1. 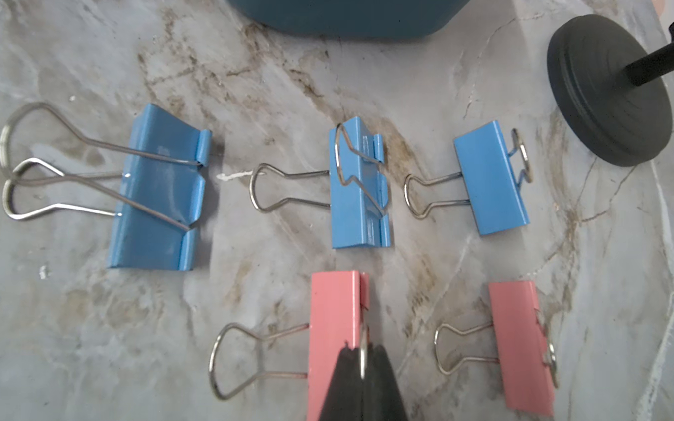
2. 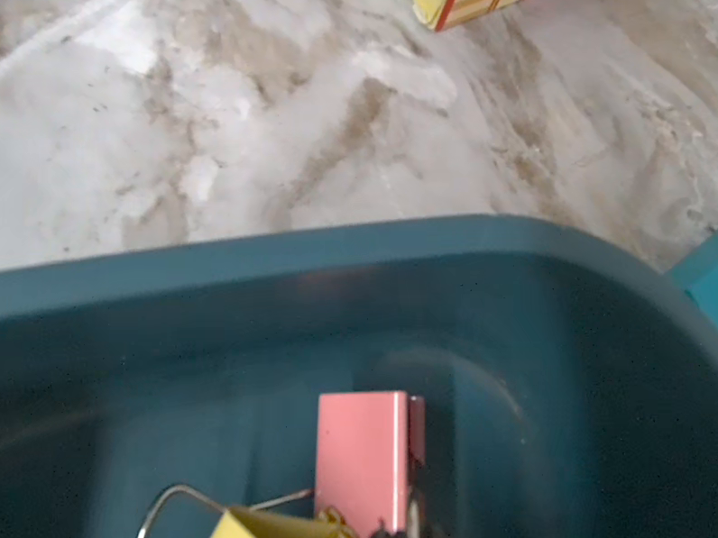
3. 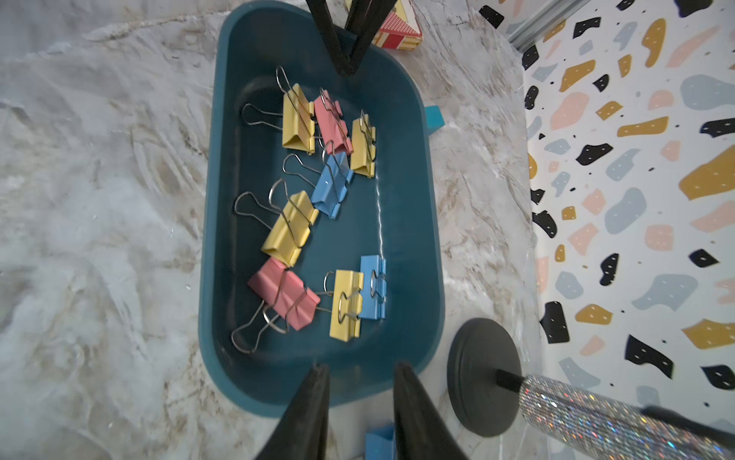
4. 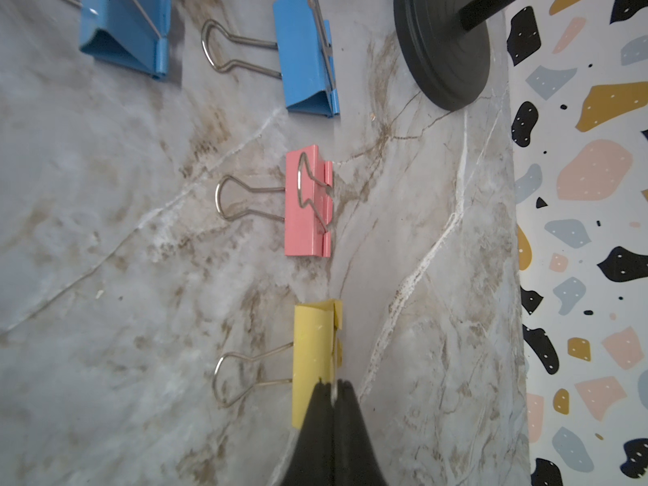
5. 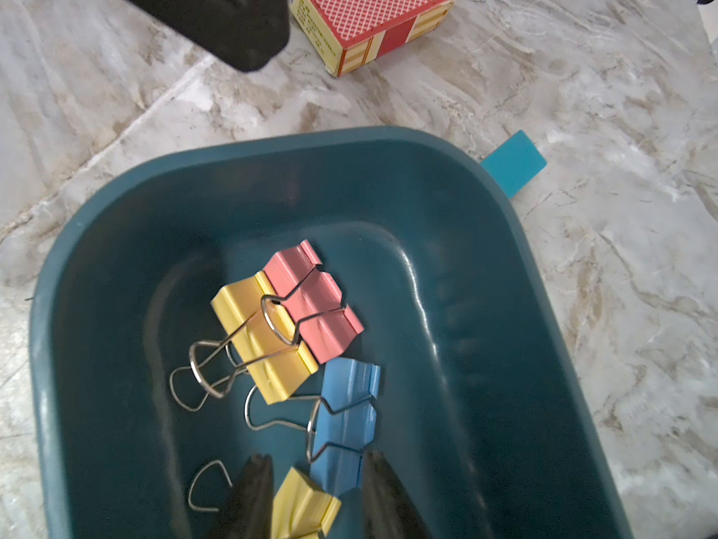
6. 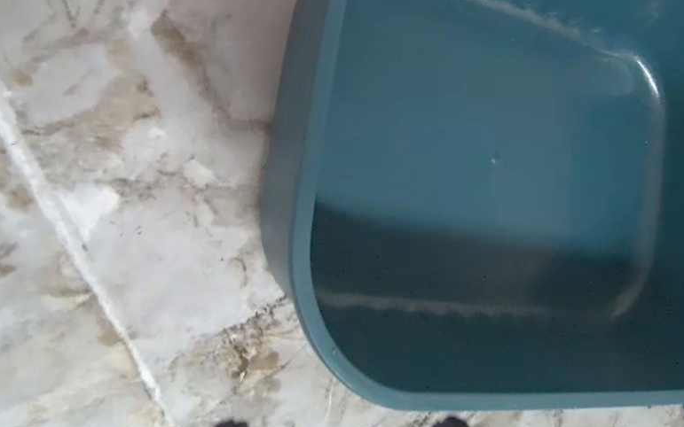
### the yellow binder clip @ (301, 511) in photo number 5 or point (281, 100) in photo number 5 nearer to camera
the yellow binder clip @ (301, 511) in photo number 5

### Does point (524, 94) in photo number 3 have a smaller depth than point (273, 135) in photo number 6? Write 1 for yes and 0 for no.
0

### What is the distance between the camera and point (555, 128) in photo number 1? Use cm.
21.1 centimetres

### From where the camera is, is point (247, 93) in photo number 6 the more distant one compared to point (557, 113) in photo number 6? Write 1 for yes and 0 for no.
0

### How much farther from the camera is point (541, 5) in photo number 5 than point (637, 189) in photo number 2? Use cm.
10.8 centimetres

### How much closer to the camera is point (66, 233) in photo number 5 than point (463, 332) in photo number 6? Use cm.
17.4 centimetres

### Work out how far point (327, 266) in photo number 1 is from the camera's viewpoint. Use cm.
14.8 centimetres

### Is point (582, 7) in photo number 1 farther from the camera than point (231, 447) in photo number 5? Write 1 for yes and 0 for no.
1

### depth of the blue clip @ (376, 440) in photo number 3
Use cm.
20.9 centimetres

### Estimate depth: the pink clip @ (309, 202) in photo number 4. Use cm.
13.1 centimetres

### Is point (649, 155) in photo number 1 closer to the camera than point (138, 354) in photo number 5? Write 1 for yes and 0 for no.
0

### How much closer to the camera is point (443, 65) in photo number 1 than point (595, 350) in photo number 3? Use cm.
15.9 centimetres

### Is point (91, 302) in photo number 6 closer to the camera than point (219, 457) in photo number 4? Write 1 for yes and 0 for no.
0

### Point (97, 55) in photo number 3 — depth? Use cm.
17.5 centimetres

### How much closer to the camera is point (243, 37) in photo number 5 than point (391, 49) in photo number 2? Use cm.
9.4 centimetres

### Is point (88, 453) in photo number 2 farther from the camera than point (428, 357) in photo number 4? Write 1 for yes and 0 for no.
0

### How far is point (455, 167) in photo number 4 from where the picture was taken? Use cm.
23.5 centimetres

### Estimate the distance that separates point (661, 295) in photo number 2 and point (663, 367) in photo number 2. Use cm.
1.6 centimetres

